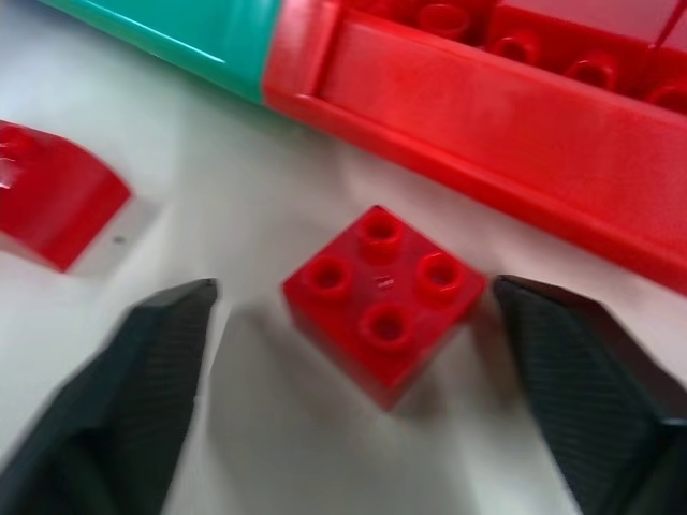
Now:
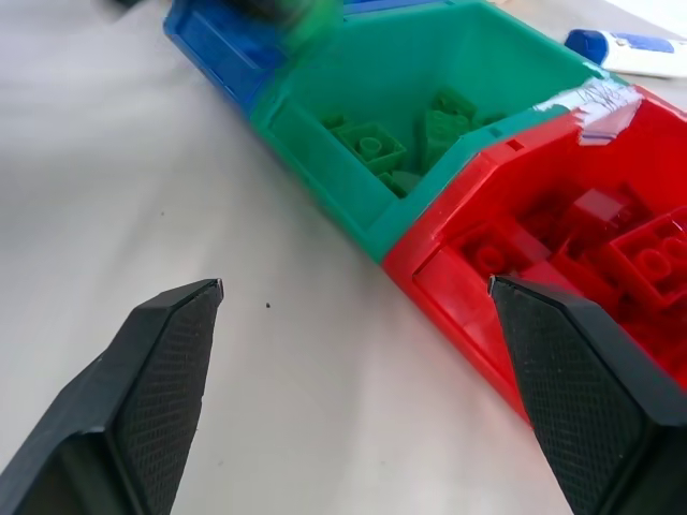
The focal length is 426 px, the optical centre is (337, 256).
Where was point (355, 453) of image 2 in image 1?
[323, 411]
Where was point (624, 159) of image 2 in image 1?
out of view
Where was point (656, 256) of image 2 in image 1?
out of view
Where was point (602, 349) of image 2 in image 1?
on the gripper
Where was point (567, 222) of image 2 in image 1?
out of view
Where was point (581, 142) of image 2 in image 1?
out of view
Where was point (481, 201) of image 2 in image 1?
out of view
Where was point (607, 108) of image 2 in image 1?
out of view
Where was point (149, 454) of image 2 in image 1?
on the gripper
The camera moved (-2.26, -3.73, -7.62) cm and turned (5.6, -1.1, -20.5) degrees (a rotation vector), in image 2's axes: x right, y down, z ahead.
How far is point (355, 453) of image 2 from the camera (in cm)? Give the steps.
Same point in image 1: (323, 411)
Lens distortion: small
Without the rotation = (323, 411) rotated by (-5.6, 1.1, 20.5) degrees = (268, 445)
Shift in x = 268 - 355 = -87 px
Pixels from centre = 268 - 337 = -69 px
Depth = (focal length * move right - pixels from centre * move ahead) / shift = (426 * (-2.26) - (-69) * (-7.62)) / (-87) = (-962.76 - 525.78) / (-87) = -1488.54 / (-87) = 17.1 cm
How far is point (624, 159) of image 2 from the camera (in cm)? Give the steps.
Same point in image 1: out of view, so can't triangulate
Depth by eye ~ 23.8 cm
